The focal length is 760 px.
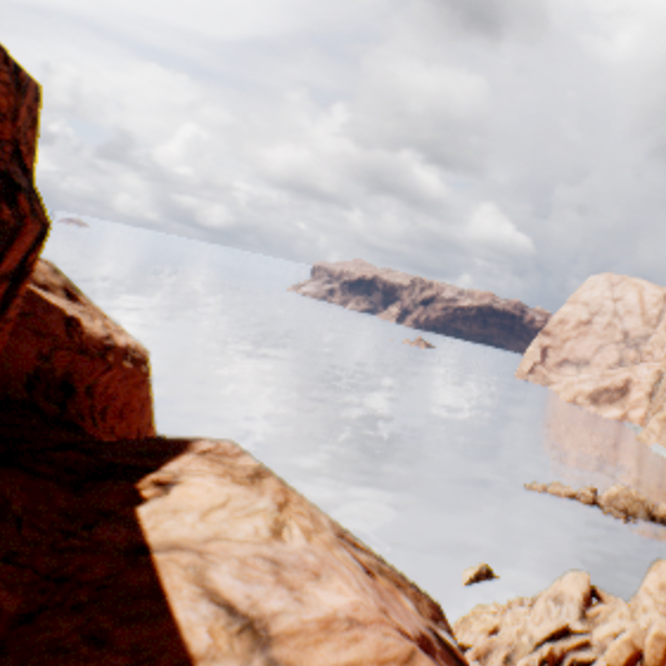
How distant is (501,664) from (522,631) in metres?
1.96

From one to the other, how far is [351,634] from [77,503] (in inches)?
179

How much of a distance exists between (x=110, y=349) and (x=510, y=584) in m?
40.4

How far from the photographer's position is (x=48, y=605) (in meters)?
10.3

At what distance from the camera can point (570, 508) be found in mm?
76237

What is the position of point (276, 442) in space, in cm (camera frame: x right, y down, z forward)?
(-467, 972, 7934)

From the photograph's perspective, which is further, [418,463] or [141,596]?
[418,463]

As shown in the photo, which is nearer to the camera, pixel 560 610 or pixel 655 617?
pixel 655 617

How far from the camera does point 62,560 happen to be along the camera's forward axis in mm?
11087

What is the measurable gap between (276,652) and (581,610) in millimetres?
34218

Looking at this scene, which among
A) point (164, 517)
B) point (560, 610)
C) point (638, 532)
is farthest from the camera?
point (638, 532)

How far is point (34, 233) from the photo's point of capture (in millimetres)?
16555

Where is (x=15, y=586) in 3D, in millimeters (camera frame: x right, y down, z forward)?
(-3549, 2780, 10315)

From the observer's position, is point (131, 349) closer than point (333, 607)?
No

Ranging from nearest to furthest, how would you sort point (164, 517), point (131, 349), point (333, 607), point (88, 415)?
point (333, 607), point (164, 517), point (88, 415), point (131, 349)

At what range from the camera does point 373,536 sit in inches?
2344

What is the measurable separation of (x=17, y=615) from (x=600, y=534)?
67.9 metres

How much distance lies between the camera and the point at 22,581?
10472mm

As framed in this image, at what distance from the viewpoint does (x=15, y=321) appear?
2005 cm

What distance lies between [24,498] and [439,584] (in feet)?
147

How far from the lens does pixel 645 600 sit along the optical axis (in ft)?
123

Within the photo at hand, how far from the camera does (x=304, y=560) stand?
1192 centimetres

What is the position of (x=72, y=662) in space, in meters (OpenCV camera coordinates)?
(-2.68, 3.42, 9.68)
